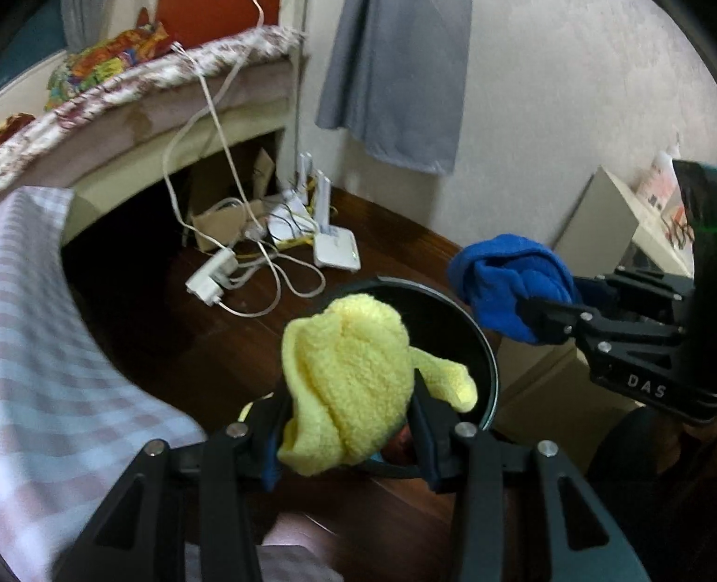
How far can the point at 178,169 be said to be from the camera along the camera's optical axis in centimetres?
50.0

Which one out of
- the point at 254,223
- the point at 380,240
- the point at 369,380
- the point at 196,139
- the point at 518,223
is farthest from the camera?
the point at 380,240

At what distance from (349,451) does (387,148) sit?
0.490m

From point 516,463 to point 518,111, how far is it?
24.10 inches

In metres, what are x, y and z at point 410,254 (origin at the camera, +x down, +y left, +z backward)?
(-0.100, -0.142, -0.771)

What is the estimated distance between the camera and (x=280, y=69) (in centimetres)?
54.9

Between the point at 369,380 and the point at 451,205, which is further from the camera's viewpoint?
the point at 451,205

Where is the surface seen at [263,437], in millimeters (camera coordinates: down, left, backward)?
(42, 27, -71)

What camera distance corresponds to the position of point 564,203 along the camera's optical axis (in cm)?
47.8

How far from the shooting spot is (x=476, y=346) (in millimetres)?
338

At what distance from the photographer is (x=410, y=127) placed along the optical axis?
415mm

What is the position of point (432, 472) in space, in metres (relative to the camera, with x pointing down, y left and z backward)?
(0.049, -0.021, -0.064)

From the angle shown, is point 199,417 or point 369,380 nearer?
point 369,380

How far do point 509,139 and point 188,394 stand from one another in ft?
2.705

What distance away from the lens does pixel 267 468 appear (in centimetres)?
6.3

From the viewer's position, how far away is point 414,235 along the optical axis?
769 mm

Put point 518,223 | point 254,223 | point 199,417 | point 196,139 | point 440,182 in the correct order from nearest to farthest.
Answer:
point 199,417 → point 196,139 → point 518,223 → point 440,182 → point 254,223

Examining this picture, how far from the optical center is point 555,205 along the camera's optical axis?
494 mm

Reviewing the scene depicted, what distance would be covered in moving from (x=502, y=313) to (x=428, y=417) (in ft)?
0.344

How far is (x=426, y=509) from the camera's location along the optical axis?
1.246 ft

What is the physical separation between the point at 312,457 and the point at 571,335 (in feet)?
0.458

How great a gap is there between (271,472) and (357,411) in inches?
1.28

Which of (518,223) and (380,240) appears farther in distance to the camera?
(380,240)
